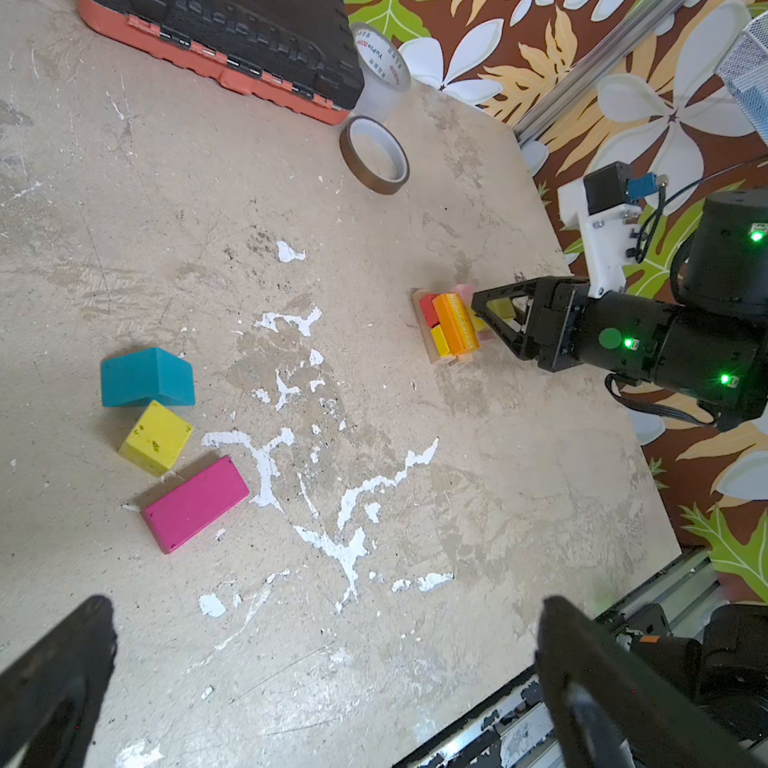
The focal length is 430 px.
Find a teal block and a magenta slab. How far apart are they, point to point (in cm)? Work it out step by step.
Teal block: at (143, 377), depth ≈ 26.8 cm
Magenta slab: at (202, 500), depth ≈ 26.9 cm
Difference across the image ≈ 8.0 cm
Depth difference = 26.9 - 26.8 = 0.1 cm
Straight-line distance = √(difference across the image² + depth difference²) = √(8.0² + 0.1²) = 8.0 cm
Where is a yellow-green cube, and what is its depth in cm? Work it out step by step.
Location: (159, 436)
Opposite edges: (135, 425), (179, 454)
Size in the image = √((179 - 135)² + (454 - 425)²) = 53 px
Real size ≈ 3.0 cm
Distance = focal length × real size / size in the image = 430 × 3.0 / 53 = 24.3 cm
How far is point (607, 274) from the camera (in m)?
0.340
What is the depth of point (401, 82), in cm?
53.5
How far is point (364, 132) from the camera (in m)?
0.519
